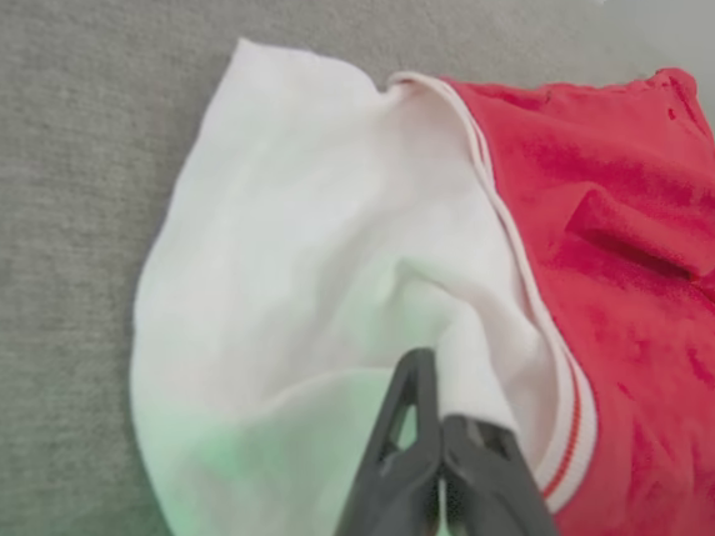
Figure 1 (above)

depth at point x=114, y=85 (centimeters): 13.4
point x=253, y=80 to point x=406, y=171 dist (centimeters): 4.1
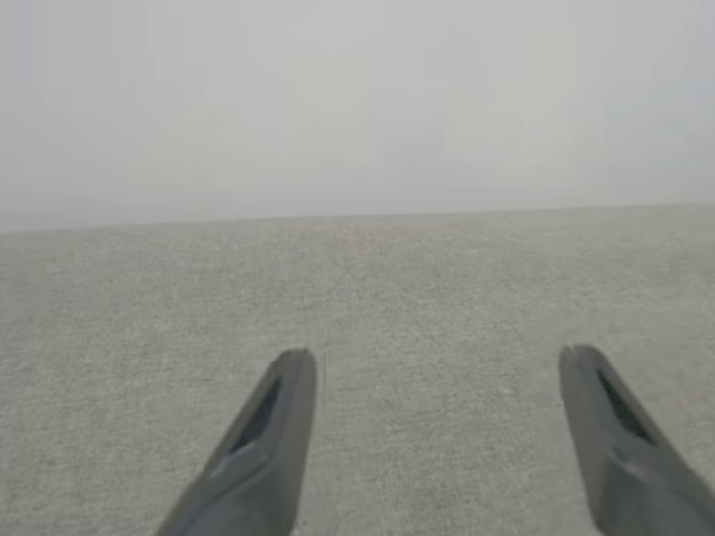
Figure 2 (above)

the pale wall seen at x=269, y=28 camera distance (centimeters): 47.1
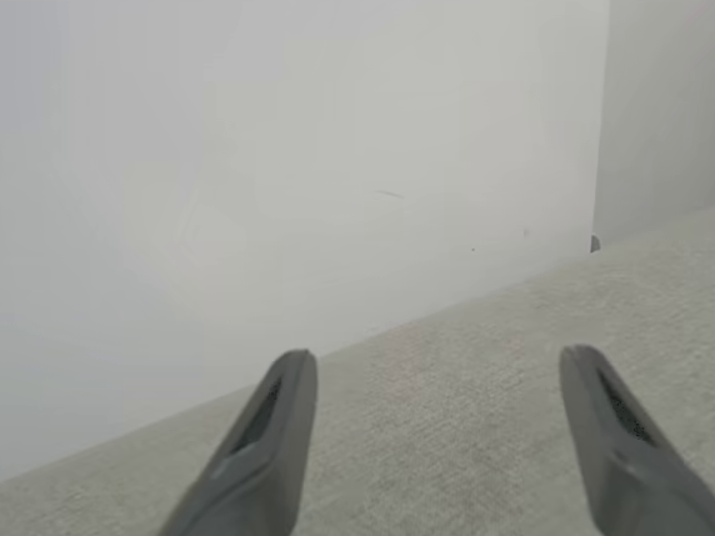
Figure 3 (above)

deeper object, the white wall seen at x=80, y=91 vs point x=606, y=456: white wall seen at x=80, y=91
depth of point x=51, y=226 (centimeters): 34.4
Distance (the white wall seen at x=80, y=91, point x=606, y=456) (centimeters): 33.3
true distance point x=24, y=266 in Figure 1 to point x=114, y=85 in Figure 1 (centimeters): 4.6
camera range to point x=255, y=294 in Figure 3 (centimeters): 41.7
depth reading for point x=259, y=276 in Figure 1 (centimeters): 12.3
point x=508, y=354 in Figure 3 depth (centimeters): 23.5
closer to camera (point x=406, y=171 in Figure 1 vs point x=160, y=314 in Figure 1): point x=160, y=314 in Figure 1
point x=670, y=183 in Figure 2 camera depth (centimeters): 59.8
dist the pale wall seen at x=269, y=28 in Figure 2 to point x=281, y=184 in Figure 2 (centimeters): 12.6
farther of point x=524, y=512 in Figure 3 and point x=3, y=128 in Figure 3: point x=3, y=128 in Figure 3
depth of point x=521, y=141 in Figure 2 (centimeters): 54.8
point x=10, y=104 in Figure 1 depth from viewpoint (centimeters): 12.0
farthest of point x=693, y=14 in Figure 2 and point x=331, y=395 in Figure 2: point x=693, y=14 in Figure 2
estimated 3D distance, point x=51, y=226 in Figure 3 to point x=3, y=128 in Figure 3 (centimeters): 5.4
